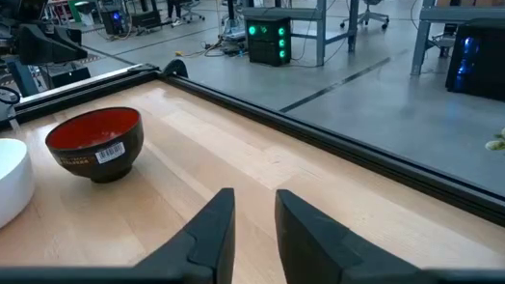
the small dark red bowl at pixel [97, 158] side relative to gripper (left/right) = left
the small dark red bowl at pixel [97, 158] forward separation from the gripper tips along the gripper's pointing direction (cm) = 23
